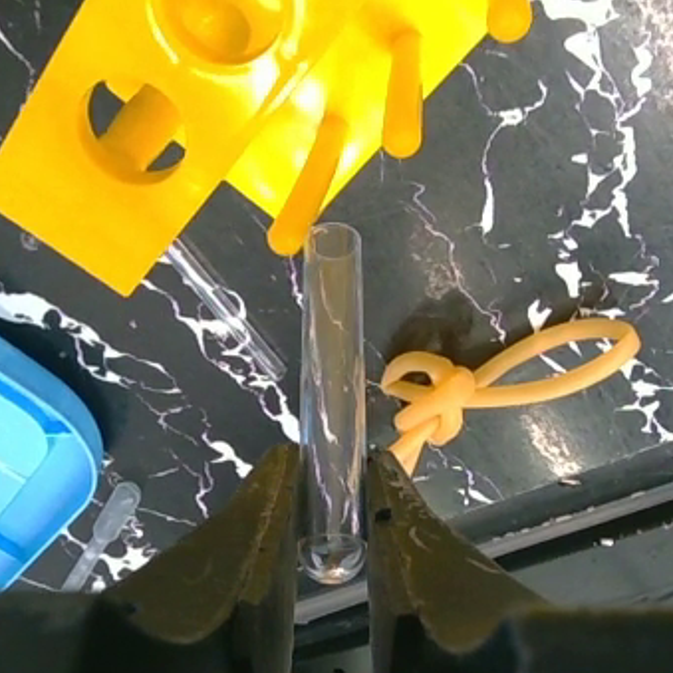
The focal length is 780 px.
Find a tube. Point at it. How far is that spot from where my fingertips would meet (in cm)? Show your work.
Where the fingertips would meet: at (332, 457), depth: about 14.9 cm
Tube: at (332, 370), depth: about 14.7 cm
Forward = object depth - fingertip depth = 14.7 - 14.9 = -0.2 cm
Right of the fingertips: about 0.0 cm
Down from the fingertips: about -1.7 cm
Straight-line distance = sqrt(forward^2 + right^2 + down^2) = sqrt((-0.2)^2 + 0.0^2 + (-1.7)^2) = 1.7 cm
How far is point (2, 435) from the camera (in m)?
0.322
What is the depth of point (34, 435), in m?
0.321
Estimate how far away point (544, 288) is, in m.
0.266
